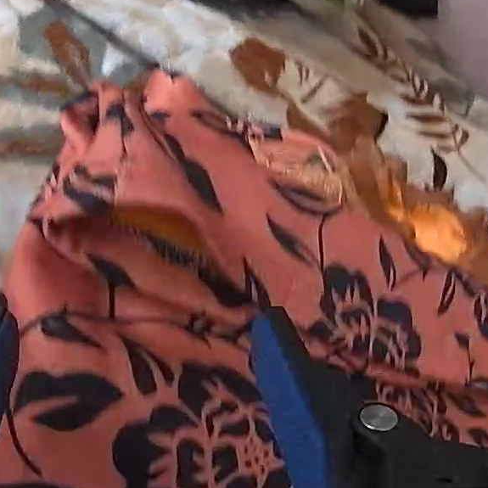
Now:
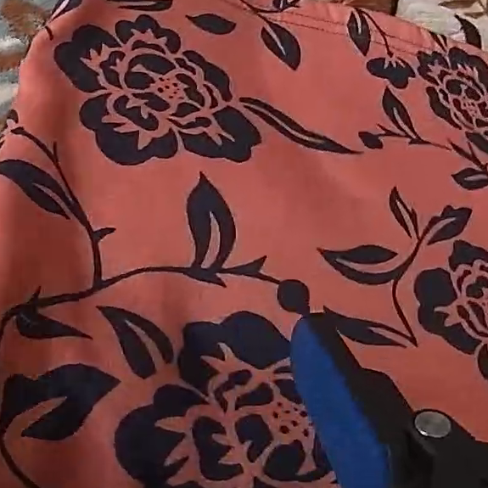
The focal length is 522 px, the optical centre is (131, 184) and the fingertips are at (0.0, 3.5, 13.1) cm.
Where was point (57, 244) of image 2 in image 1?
[87, 270]
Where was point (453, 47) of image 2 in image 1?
[422, 178]
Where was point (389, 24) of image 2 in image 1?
[374, 146]
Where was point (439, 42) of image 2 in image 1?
[411, 173]
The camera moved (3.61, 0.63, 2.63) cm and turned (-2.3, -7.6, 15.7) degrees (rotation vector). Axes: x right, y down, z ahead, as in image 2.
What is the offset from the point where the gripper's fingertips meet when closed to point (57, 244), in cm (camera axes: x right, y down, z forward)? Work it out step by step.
In image 1: (87, 270)
Lens distortion: small
Corrected for the turn = (87, 270) rotated by (2.3, 7.6, -15.7) degrees = (178, 248)
Parallax in x = 178 − 57 = 121 px
Pixels from centre = 178 − 131 = 47 px
Depth = (focal length × move right − pixels from centre × move ahead) / parallax = (522 × 3.61 − 47 × 2.63) / 121 = (1884.42 − 123.61) / 121 = 1760.81 / 121 = 14.6 cm
Right of the camera = (x − centre x) × depth / focal length = (57 − 131) × 14.6 / 522 = -2.1 cm
Down from the camera = (y − centre y) × depth / focal length = (244 − 184) × 14.6 / 522 = 1.7 cm
Offset = (right, down, depth) − fingertips = (-2.1, 1.7, 14.6) − (0.0, 3.5, 13.1) = (-2.1, -1.8, 1.5) cm
If I closed now, would that point be between the fingertips? no
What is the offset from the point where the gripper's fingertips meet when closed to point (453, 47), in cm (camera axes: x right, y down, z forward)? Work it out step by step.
In image 1: (422, 178)
Lens distortion: too large to triangulate
Estimated depth ≈ 24.8 cm
Right of the camera ≈ 18.3 cm
Down from the camera ≈ -7.8 cm
Offset = (right, down, depth) − fingertips = (18.3, -7.8, 24.8) − (0.0, 3.5, 13.1) = (18.3, -11.3, 11.7) cm
If I closed now, would that point be between the fingertips? no
